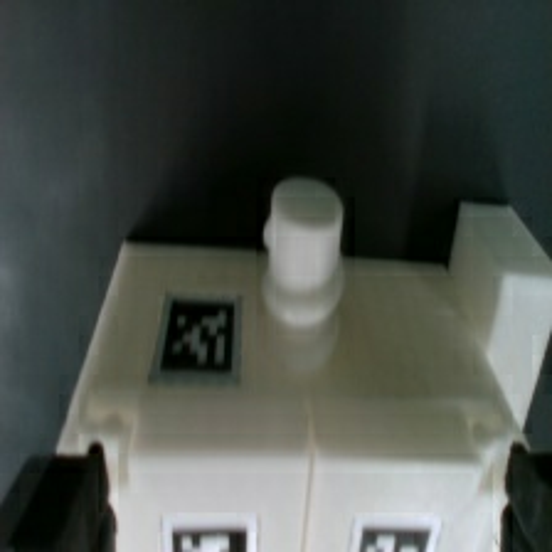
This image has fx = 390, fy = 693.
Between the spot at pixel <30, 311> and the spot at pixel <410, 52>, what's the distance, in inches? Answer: 5.7 in.
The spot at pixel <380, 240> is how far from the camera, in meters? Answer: 0.145 m.
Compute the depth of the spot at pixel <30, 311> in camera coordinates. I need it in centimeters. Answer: 14.4 cm.
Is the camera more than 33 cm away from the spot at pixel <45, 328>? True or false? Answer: False.
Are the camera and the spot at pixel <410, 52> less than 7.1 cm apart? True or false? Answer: False.
